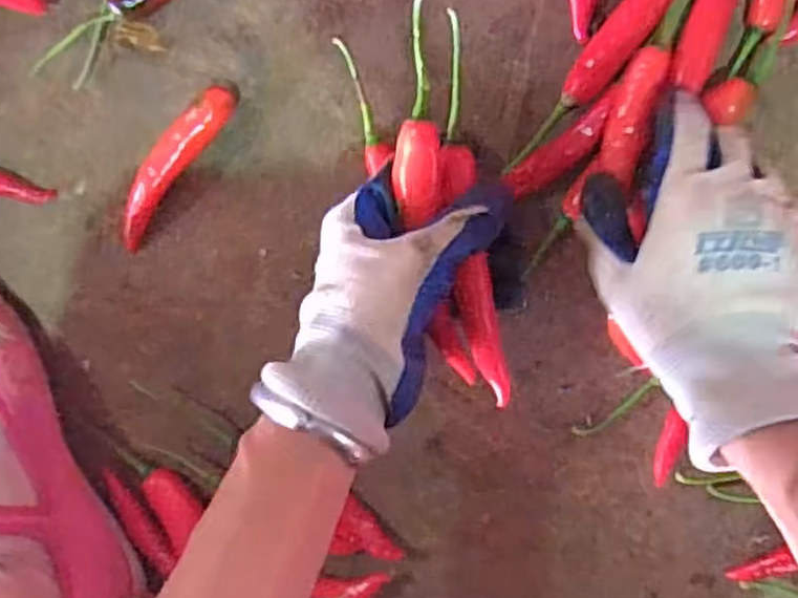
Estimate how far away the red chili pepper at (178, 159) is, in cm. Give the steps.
Edge pixels: (234, 88), (123, 243)
Real size ≈ 10.1 cm
Size in the image = √((234 - 123)² + (243 - 88)²) = 191 px
Focal length ≈ 780 px
Depth = focal length × real size / size in the image = 780 × 10.1 / 191 = 41.2 cm
